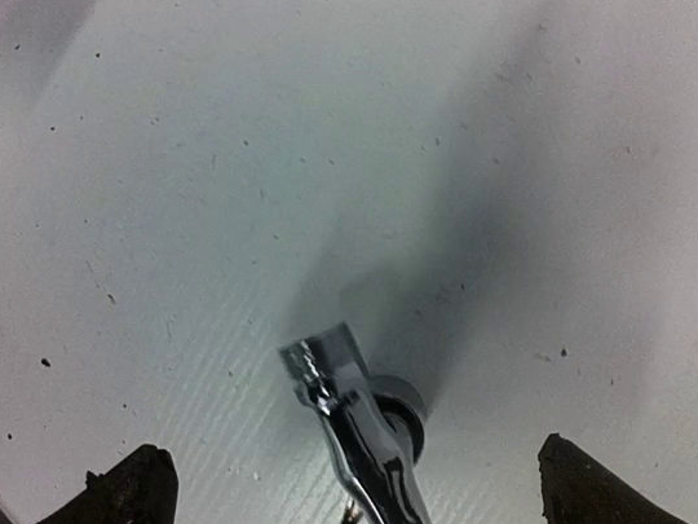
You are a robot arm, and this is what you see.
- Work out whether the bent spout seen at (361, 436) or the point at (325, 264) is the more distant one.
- The point at (325, 264).
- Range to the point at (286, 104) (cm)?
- 17.3 centimeters.
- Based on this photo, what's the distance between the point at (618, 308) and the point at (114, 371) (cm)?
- 21.2 centimeters.
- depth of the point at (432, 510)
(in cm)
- 15.0 centimeters.
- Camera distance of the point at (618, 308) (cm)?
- 14.3 centimeters.
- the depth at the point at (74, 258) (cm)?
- 19.0 centimeters.
